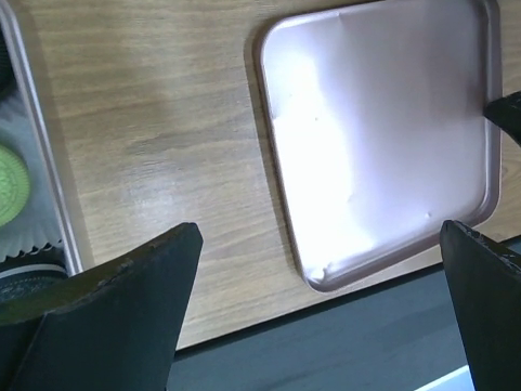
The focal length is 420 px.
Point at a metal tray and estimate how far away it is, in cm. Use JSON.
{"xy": [378, 88], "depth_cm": 28.4}
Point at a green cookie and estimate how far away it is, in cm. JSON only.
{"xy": [0, 172], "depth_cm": 19.0}
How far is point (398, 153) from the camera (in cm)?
30.7
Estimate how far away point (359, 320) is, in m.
0.335
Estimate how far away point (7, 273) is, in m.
0.184
